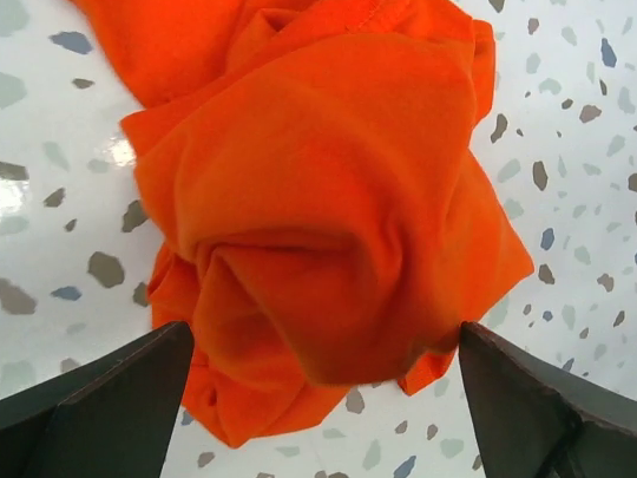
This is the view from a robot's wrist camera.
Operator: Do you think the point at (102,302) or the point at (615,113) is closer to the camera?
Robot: the point at (102,302)
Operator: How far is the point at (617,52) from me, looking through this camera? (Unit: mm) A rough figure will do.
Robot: 317 mm
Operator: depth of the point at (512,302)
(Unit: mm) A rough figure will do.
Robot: 311 mm
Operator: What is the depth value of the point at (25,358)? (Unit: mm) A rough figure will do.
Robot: 223 mm
